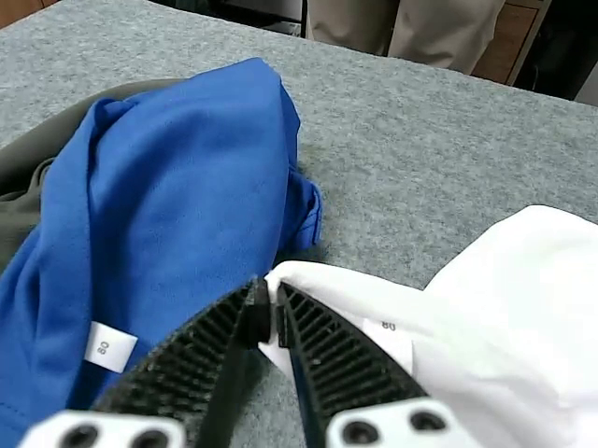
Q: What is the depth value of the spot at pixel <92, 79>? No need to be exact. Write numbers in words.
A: fifteen inches
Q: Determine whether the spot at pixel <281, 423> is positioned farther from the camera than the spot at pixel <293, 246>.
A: no
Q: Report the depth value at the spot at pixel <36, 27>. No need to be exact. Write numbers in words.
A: nineteen inches
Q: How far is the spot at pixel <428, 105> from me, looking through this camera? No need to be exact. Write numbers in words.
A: thirteen inches
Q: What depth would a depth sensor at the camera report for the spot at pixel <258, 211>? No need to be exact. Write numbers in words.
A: seven inches
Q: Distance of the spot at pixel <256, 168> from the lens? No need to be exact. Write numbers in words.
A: seven inches
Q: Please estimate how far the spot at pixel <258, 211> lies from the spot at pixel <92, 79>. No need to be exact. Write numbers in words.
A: eleven inches
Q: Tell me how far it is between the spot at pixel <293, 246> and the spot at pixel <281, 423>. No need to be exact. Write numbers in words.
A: three inches
